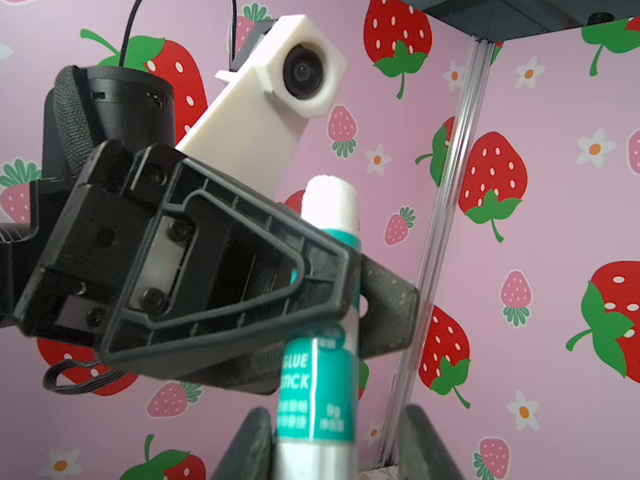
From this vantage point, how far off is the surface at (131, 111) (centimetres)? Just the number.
20.9
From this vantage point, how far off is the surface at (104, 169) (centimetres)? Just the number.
14.4
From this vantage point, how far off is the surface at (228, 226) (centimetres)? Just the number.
14.5
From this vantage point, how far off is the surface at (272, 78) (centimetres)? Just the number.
16.0
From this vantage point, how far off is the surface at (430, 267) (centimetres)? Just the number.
88.2
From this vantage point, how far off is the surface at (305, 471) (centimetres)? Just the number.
8.5
